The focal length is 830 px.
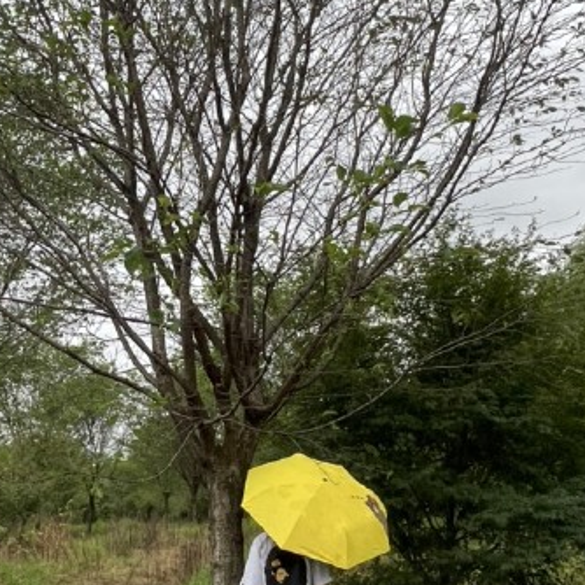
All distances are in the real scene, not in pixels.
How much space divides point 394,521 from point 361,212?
319 centimetres

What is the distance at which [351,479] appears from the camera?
4.91 meters

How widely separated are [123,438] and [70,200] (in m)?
17.5

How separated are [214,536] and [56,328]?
174cm

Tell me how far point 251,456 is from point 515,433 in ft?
7.26

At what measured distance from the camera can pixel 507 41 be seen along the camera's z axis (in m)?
4.48

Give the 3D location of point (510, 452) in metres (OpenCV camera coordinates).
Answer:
(1.52, 1.10, 6.17)

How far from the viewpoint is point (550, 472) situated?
20.2 ft

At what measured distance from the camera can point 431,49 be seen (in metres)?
4.38

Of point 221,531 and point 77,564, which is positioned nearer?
point 221,531

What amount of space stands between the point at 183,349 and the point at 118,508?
75.3 ft

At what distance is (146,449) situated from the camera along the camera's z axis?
20.3 metres

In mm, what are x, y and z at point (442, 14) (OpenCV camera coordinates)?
(806, -1492, 4426)

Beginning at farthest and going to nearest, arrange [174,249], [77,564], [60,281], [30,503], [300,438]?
[30,503]
[77,564]
[300,438]
[60,281]
[174,249]

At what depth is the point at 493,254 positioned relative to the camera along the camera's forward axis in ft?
20.7

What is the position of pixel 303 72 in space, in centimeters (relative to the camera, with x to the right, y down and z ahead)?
(6, -115, 430)

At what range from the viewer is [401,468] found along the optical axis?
5937mm

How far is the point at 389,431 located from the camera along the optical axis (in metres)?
6.08

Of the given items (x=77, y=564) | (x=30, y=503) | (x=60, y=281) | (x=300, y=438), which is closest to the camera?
(x=60, y=281)

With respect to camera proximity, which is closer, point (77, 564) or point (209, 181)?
point (209, 181)

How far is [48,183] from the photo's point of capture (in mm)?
4730

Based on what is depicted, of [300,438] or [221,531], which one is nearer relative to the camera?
[221,531]

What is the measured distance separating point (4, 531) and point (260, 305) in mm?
11834
